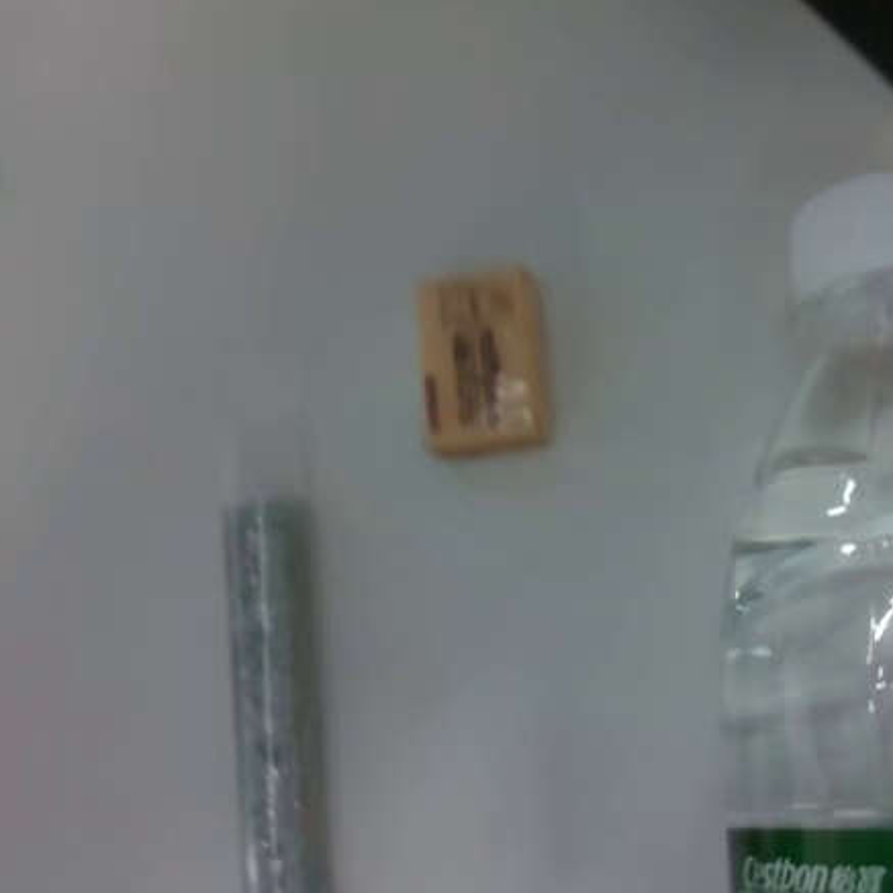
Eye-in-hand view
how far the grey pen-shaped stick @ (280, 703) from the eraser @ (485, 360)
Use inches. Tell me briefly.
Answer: Just about 2.8 in.
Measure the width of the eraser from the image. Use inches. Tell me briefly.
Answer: Probably around 0.9 in.
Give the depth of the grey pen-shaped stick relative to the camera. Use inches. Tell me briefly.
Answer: 8.6 in, roughly.
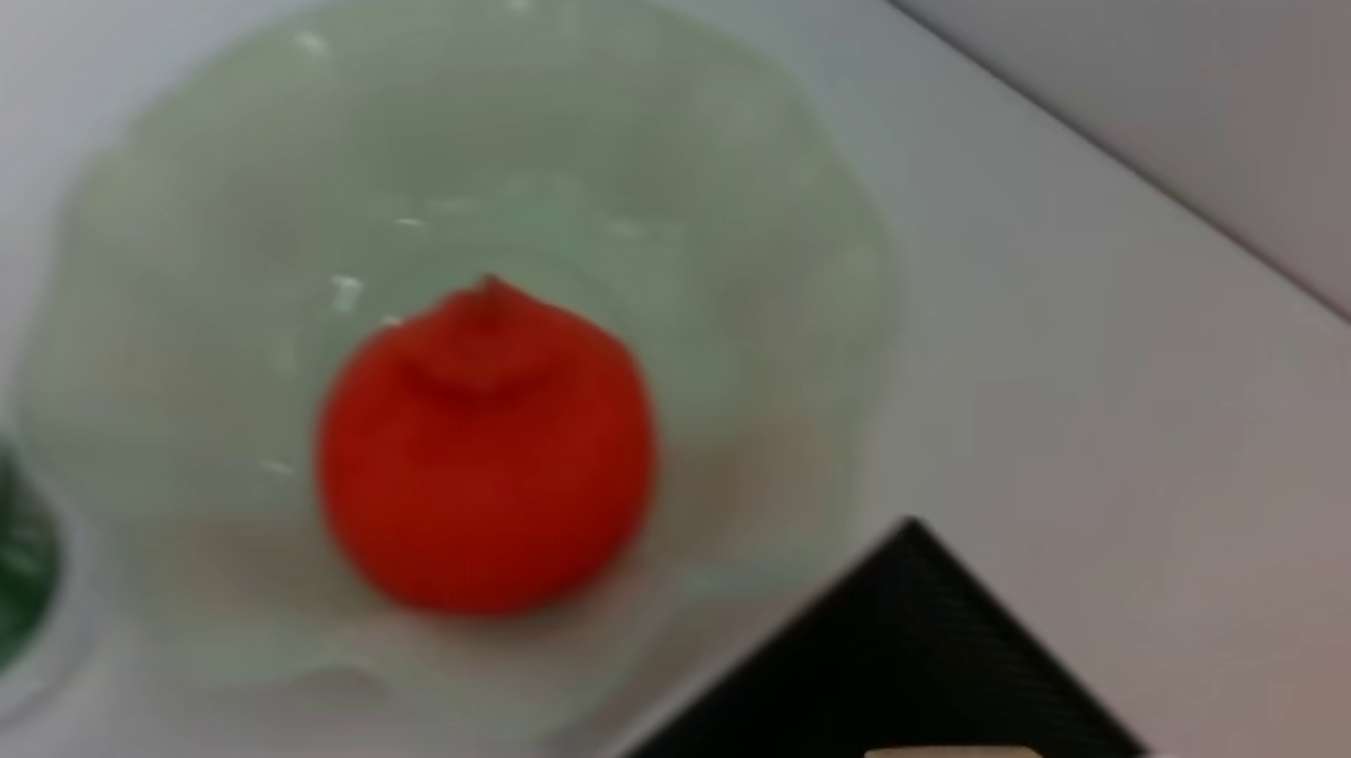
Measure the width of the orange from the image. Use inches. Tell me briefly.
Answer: Probably around 3.3 in.
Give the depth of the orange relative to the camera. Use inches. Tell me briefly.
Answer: 13.1 in, roughly.
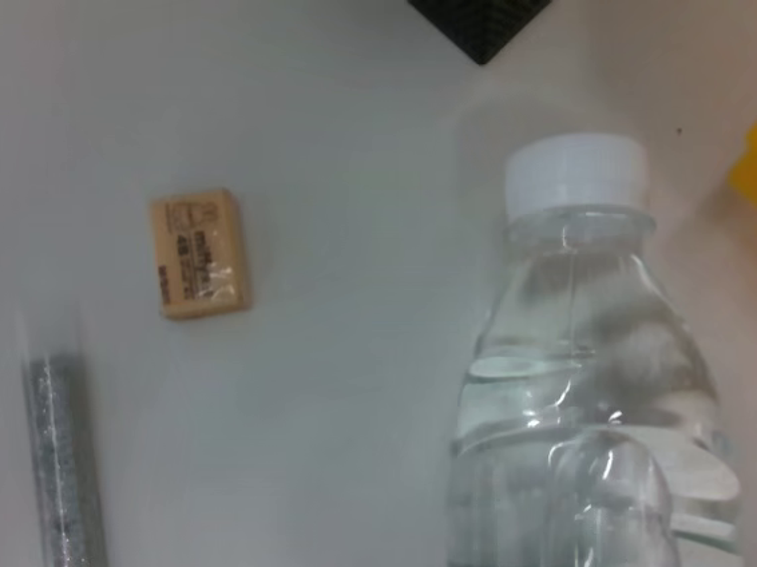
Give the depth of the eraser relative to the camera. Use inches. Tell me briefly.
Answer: 8.3 in, roughly.
